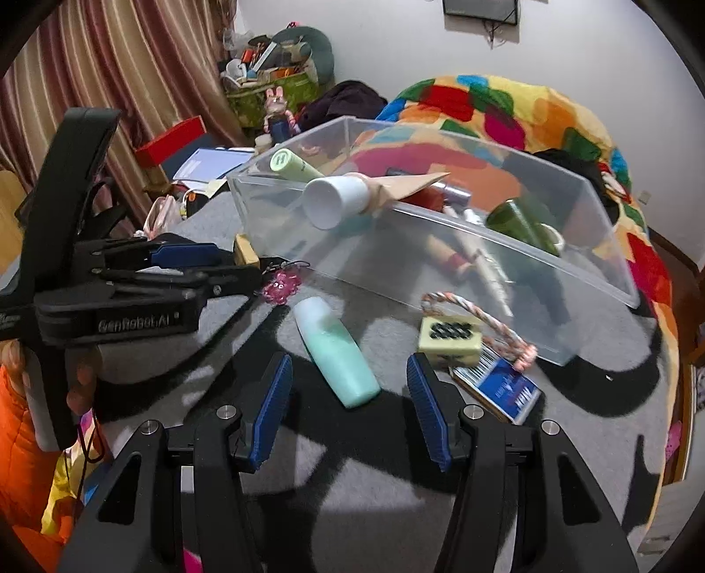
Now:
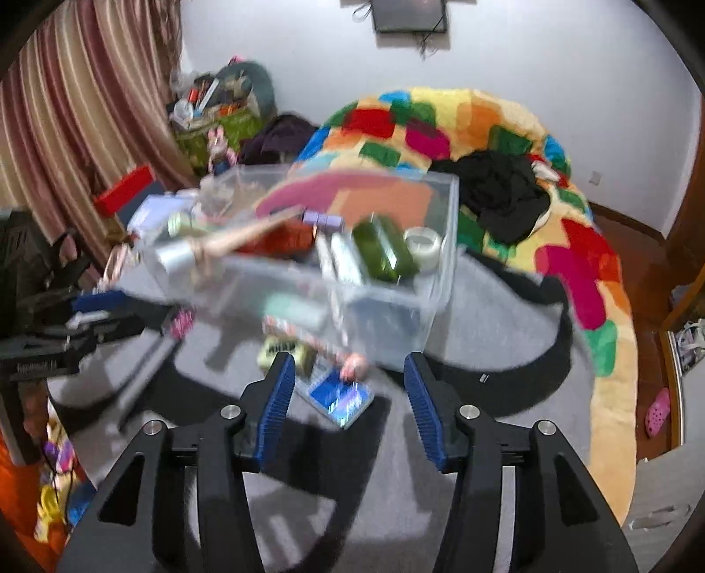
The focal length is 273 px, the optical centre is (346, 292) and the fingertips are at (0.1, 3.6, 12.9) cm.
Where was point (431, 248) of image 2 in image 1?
[559, 241]
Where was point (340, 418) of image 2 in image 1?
[513, 416]
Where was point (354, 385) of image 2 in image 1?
[522, 378]
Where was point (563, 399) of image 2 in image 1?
[654, 406]
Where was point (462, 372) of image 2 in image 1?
[593, 370]
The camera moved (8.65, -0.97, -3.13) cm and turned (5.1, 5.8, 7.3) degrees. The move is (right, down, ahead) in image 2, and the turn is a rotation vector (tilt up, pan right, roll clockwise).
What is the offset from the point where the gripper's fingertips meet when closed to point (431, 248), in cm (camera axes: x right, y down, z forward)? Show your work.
In image 1: (559, 241)
Lens distortion: too large to triangulate
Estimated depth: about 22.4 cm
Right of the camera: about 7.3 cm
Down from the camera: about -3.8 cm
Offset = (right, down, depth) - fingertips = (7.3, -3.8, 22.4) - (0.1, 3.6, 12.9) = (7.2, -7.4, 9.5) cm
Is that point where the fingertips would close? no
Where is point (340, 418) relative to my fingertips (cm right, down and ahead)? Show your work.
In image 1: (513, 416)
Lens distortion: too large to triangulate
Estimated depth: about 14.6 cm
Right of the camera: about -0.3 cm
Down from the camera: about 7.3 cm
Offset = (right, down, depth) - fingertips = (-0.3, 7.3, 14.6) - (0.1, 3.6, 12.9) = (-0.4, 3.7, 1.7) cm
Is that point where the fingertips would close? no
